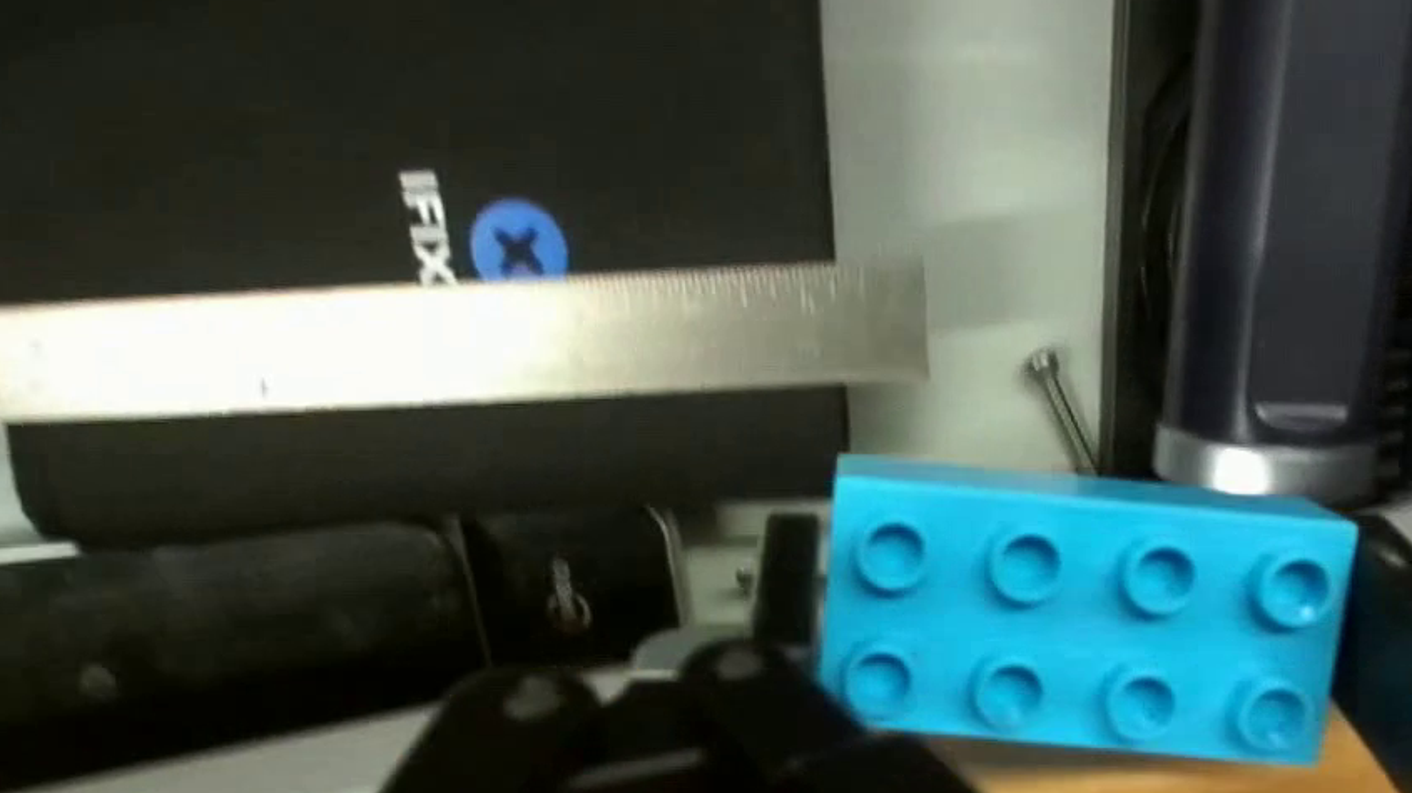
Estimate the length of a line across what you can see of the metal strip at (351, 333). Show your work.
Actual size ≈ 2.7 cm
Edges: (349, 288), (355, 408)
Apparent size = √((355 − 349)² + (408 − 288)²) = 120 px
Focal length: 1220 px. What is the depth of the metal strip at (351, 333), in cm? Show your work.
Distance from the camera = focal length × actual size / apparent size = 1220 × 2.7 / 120 = 27.4 cm
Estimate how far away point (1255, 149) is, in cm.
26.0
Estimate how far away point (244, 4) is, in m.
0.252
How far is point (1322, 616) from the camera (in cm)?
14.8
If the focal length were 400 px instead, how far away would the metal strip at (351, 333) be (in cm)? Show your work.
Distance from the camera = focal length × actual size / apparent size = 400 × 2.7 / 120 = 9.0 cm
